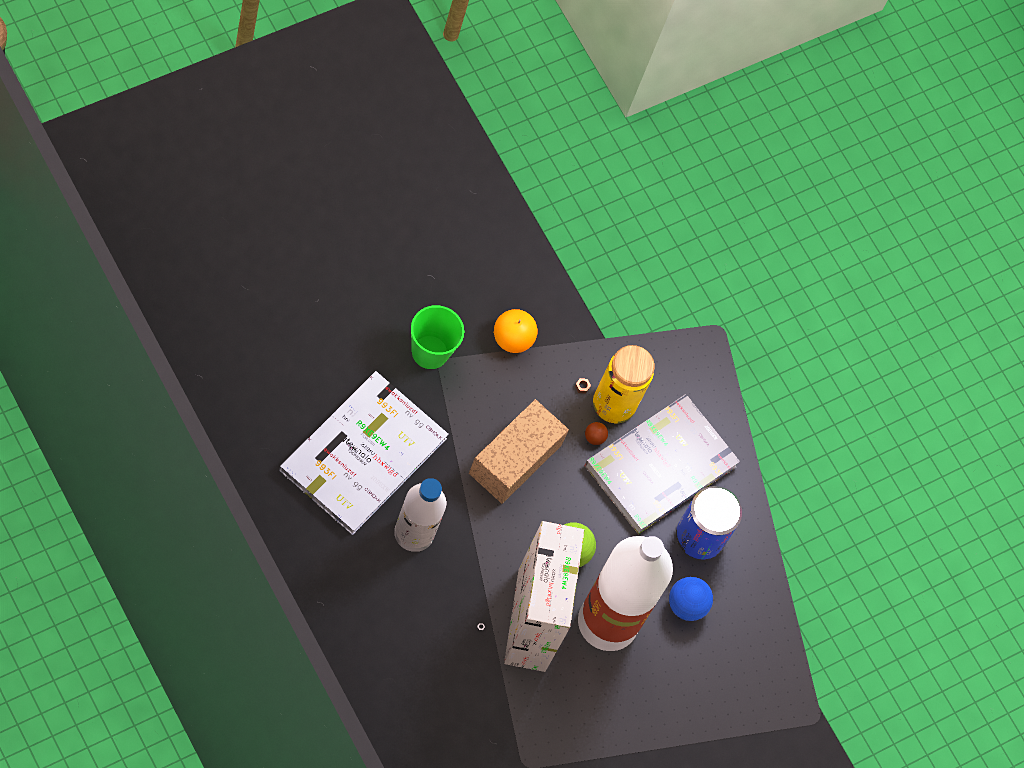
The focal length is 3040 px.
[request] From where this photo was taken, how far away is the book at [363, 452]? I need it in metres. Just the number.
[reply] 4.3
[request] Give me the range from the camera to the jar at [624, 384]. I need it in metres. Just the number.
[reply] 4.3
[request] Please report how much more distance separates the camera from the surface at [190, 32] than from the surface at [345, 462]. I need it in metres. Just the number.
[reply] 1.0
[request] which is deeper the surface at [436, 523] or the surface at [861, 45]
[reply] surface at [861, 45]
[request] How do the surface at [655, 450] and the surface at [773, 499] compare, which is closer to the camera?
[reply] surface at [655, 450]
